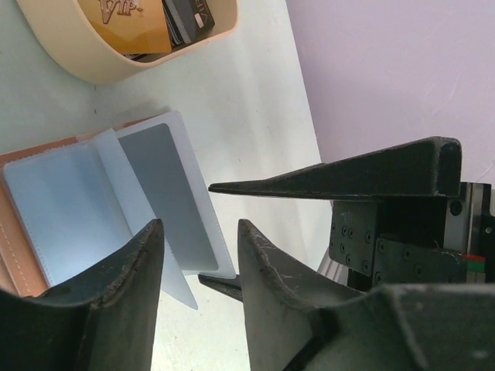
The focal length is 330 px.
To move the beige tray @ (x=70, y=40) away from the middle of the image, do I slide it left or right?
left
Starting from the centre of the picture, which direction leads toward the orange-yellow VIP card @ (x=128, y=21), right or left?
left
